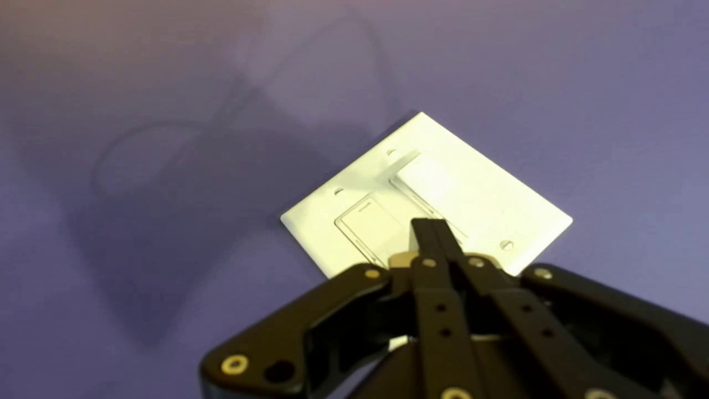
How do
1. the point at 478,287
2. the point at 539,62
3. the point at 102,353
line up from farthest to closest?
1. the point at 539,62
2. the point at 102,353
3. the point at 478,287

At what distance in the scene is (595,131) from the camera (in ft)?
0.920

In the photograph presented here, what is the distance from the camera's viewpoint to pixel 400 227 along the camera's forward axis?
0.251 metres

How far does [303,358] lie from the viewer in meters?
0.089

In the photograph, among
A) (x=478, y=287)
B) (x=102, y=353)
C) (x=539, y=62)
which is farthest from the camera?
(x=539, y=62)

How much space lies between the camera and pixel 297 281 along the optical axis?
0.244 metres

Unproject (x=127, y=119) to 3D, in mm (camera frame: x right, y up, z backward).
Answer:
(-169, 60, -298)

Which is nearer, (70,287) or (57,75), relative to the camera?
(70,287)

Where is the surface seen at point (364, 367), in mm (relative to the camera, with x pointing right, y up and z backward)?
(2, -48, -118)

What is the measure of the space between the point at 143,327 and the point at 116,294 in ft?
0.093

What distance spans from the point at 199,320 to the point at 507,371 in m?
0.196

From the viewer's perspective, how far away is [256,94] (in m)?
0.303

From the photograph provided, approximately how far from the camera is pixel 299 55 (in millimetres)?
317

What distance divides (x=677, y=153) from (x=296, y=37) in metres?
0.286

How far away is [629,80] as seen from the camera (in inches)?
11.73

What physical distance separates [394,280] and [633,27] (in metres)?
0.325

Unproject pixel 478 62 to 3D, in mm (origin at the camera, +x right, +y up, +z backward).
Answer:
(92, 105, -309)

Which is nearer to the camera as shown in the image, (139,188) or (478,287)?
(478,287)

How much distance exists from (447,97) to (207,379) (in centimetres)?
26.1

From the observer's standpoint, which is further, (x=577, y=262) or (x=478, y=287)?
(x=577, y=262)

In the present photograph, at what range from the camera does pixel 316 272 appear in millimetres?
246

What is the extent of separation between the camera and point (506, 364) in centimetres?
8.8

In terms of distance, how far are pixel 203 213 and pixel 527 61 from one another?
26.0cm
